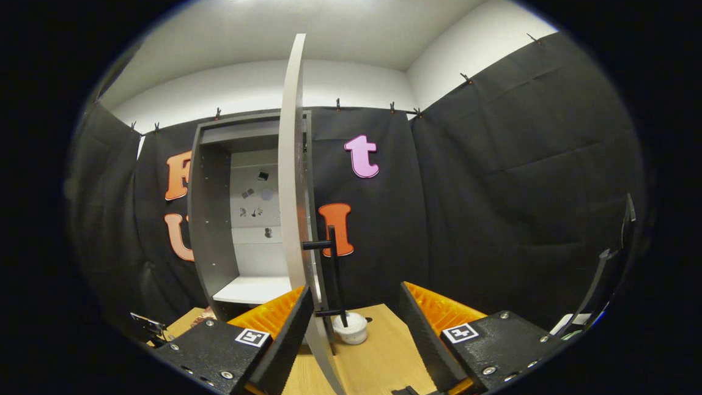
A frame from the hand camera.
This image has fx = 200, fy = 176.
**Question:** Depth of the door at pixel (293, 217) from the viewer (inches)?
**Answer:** 5.6 inches

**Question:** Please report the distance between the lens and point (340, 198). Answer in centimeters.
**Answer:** 81.3 centimeters

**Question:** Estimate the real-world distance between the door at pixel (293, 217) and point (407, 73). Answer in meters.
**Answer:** 1.806 meters

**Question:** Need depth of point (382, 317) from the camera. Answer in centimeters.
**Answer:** 62.3 centimeters

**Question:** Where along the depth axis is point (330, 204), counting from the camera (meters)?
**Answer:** 0.797 meters

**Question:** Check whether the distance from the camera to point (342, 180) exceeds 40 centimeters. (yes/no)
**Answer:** yes

